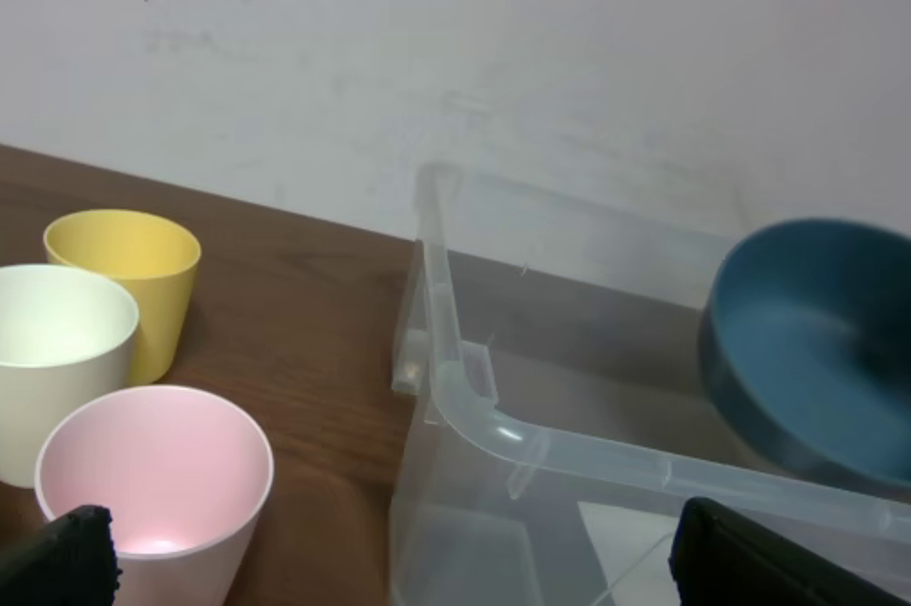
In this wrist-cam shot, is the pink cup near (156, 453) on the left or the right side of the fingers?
Easy: left.
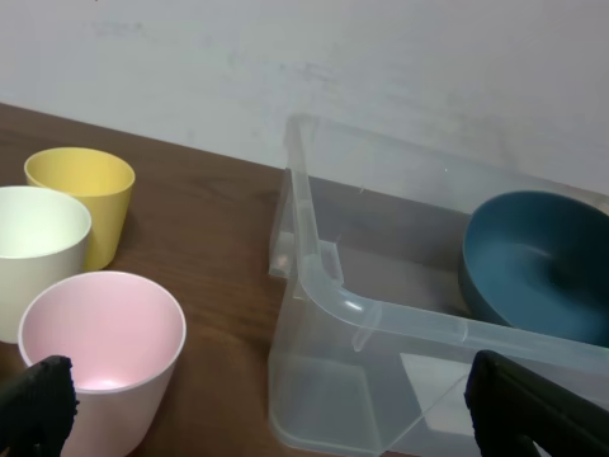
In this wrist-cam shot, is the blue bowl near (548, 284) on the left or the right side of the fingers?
Easy: right.
